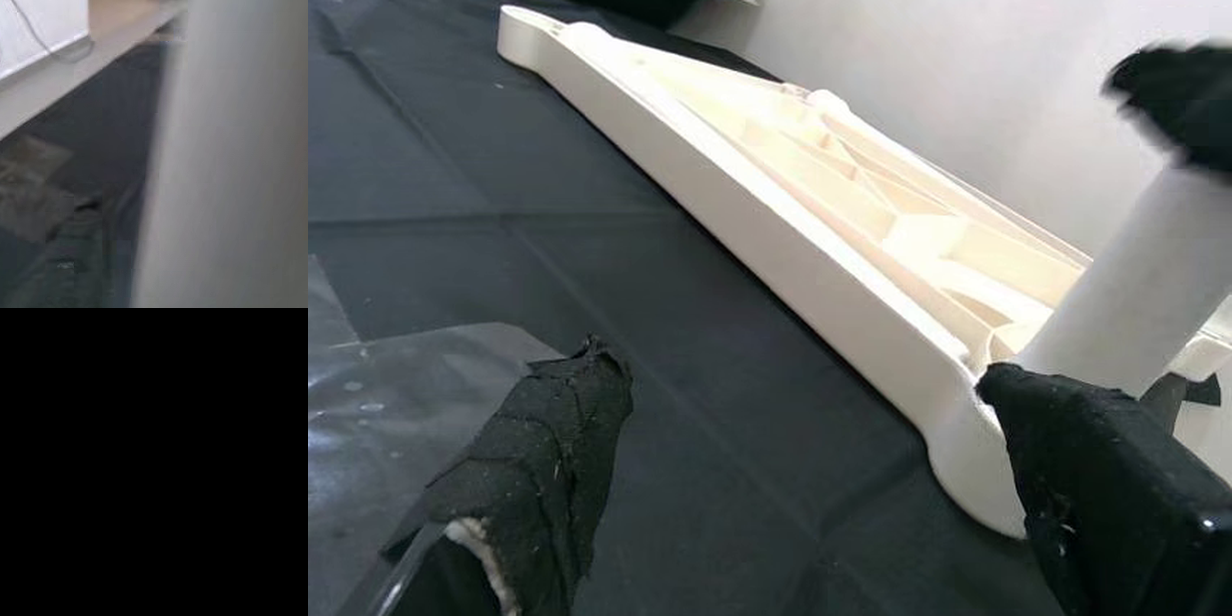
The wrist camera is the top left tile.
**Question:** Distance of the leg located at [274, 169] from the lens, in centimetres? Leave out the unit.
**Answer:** 4.1

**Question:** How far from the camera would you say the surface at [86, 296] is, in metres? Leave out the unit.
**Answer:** 0.065

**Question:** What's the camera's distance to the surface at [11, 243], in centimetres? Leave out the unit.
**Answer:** 23.4

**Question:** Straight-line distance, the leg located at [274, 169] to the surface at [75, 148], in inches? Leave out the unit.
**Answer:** 11.3

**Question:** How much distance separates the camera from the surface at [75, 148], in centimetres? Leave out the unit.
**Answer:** 31.7

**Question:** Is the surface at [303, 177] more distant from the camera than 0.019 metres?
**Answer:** Yes

